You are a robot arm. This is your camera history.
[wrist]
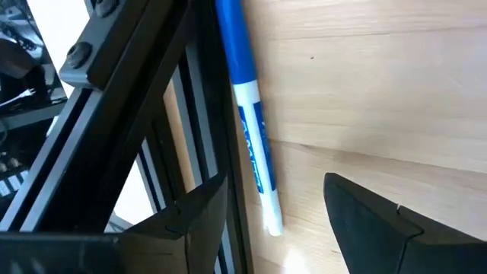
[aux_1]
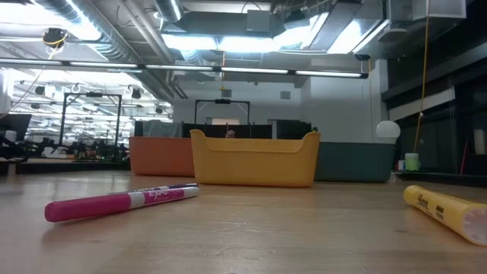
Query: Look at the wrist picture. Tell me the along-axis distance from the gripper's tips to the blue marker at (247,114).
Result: 15 mm
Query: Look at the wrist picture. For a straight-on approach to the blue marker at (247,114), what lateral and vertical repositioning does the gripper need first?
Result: 9 mm left, then 27 mm up
